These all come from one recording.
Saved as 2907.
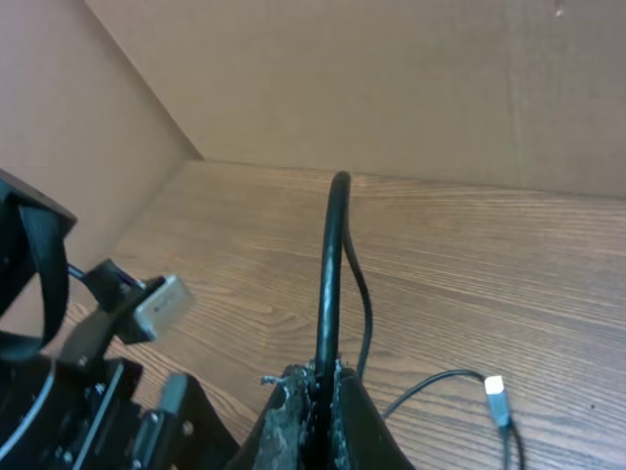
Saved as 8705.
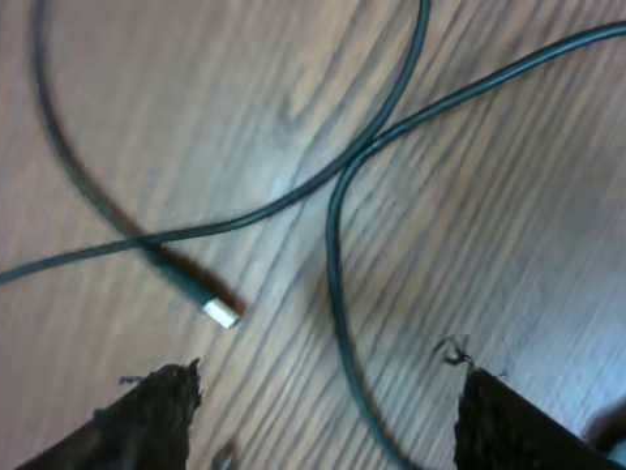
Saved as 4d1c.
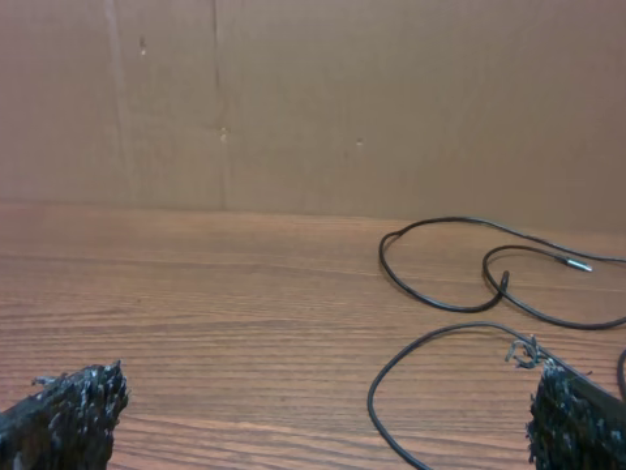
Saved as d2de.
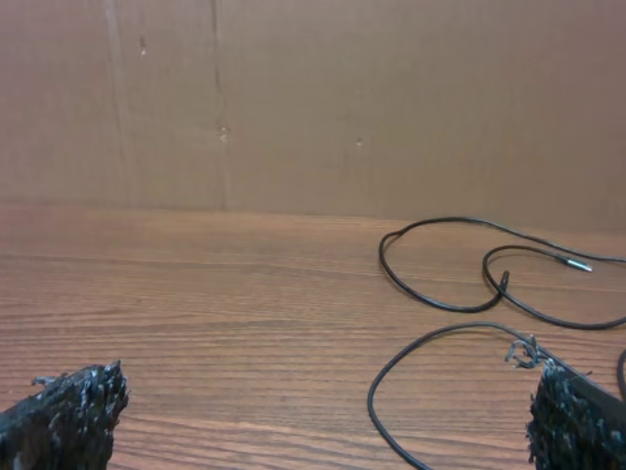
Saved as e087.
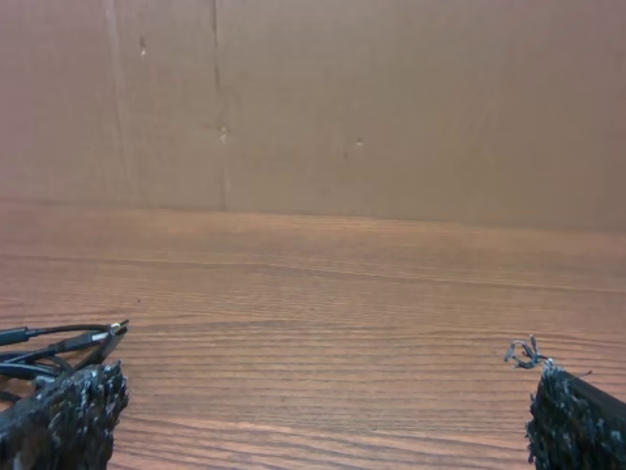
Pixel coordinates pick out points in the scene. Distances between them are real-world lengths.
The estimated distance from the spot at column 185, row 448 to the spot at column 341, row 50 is 47.2 cm.
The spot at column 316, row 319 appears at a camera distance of 41.0 cm.
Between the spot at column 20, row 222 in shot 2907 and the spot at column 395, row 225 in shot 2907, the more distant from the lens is the spot at column 395, row 225 in shot 2907.
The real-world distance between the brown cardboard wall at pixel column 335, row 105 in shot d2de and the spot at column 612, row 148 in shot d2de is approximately 38.5 cm.
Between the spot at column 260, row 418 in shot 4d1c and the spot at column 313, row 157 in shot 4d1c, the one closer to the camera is the spot at column 260, row 418 in shot 4d1c.
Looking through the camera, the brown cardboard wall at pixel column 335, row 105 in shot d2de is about 56.8 cm away.
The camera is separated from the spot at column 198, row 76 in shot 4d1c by 56.7 cm.
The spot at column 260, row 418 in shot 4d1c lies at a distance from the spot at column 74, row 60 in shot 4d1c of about 53.0 cm.
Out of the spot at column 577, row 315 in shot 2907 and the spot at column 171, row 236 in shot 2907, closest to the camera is the spot at column 577, row 315 in shot 2907.
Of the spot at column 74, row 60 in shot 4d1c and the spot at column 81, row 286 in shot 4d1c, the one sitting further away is the spot at column 74, row 60 in shot 4d1c.
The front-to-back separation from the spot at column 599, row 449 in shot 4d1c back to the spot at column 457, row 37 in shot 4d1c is 44.4 cm.
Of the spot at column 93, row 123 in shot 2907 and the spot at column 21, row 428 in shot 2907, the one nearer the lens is the spot at column 21, row 428 in shot 2907.
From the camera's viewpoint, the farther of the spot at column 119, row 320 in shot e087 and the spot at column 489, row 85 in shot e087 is the spot at column 489, row 85 in shot e087.
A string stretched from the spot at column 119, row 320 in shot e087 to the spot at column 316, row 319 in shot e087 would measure 18.5 cm.
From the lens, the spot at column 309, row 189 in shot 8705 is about 16.7 cm away.
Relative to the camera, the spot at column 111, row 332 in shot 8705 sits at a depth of 19.2 cm.
